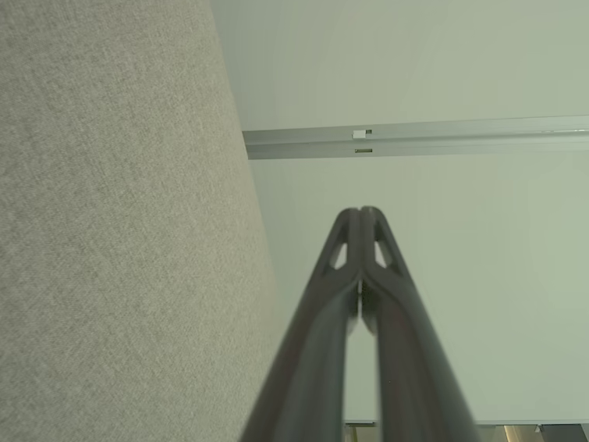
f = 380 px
Comparing pixel (79, 419) and pixel (565, 165), the smaller distance from the camera belongs to pixel (79, 419).
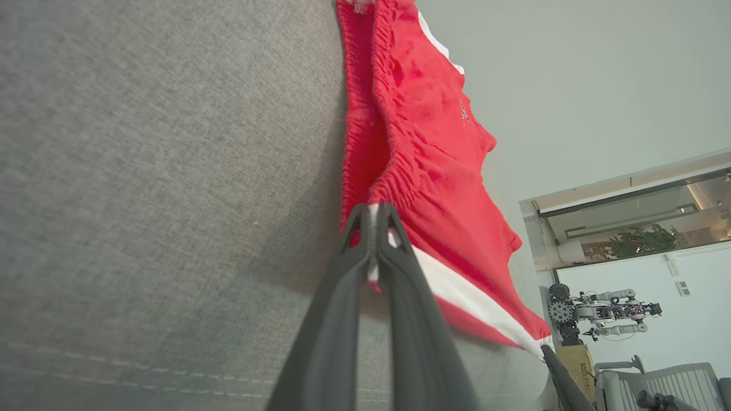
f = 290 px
Comparing pixel (374, 351) and pixel (418, 61), the smaller distance from the camera belongs to pixel (374, 351).
